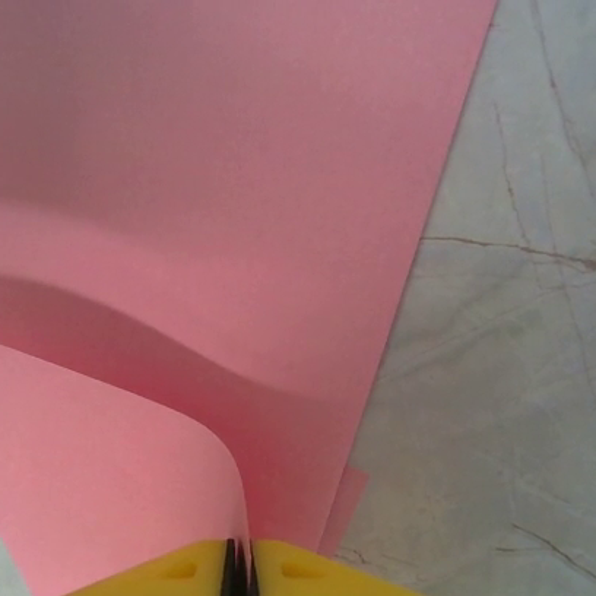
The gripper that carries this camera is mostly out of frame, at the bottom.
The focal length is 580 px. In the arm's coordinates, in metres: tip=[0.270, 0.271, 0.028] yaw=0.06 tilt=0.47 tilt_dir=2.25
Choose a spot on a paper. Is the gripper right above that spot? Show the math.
Paper: at (173, 197)
Going straight down, the gripper lands at: (263, 529)
Error right in the picture ~ -0.016 m
Error up in the picture ~ 0.062 m
Picture right, in the arm's axes = (cos(yaw), sin(yaw)) = (cos(0.06), sin(0.06)) = (0.998, 0.060)
Picture up, in the arm's axes = (-sin(yaw), cos(yaw)) = (-0.060, 0.998)
Move = error right * picture right + error up * picture up = -0.016 * (0.998, 0.060) + 0.062 * (-0.060, 0.998) = (-0.020, 0.061) m
Goal = tip + move = (0.270, 0.271) + (-0.020, 0.061) = (0.250, 0.332) m
Length of the move = sqrt((-0.020)**2 + 0.061**2) = 0.064 m
Lined up (within 0.02 m)? 0.064 >= 0.02, so no
